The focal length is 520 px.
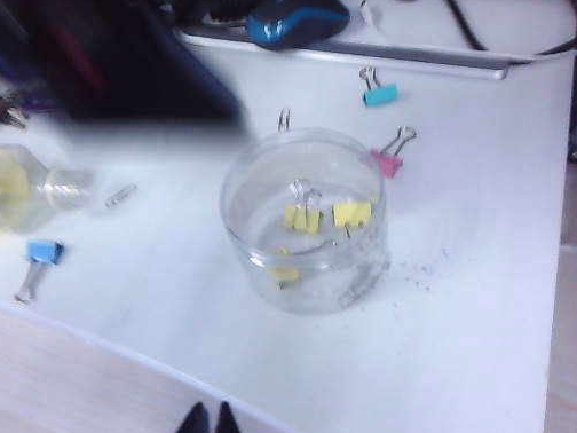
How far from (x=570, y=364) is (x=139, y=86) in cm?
31.8

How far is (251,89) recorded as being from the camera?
46.5cm

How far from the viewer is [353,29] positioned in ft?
1.610

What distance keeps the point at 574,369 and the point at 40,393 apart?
375 mm

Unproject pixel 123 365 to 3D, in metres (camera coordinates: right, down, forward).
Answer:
(-0.126, 0.114, 0.394)

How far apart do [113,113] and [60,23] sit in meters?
0.039

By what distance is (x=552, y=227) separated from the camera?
34.1cm

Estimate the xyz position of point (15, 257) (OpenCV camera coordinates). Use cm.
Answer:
(-21.1, 3.1, 39.6)

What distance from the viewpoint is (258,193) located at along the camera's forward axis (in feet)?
1.171

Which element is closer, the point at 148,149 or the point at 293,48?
the point at 148,149

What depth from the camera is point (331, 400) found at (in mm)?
299

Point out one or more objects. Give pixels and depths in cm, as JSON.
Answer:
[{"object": "box", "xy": [349, 163], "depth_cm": 34.1}, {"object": "blue mouse", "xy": [298, 20], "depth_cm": 45.2}, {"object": "teal clip", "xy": [378, 92], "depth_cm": 41.8}, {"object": "pink clip", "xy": [389, 157], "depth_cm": 38.8}]

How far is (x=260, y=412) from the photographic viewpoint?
30.1 cm

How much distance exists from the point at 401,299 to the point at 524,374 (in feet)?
0.250

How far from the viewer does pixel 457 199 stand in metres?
0.364

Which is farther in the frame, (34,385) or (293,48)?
(293,48)

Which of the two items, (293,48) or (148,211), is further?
(293,48)

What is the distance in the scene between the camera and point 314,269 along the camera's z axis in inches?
11.54
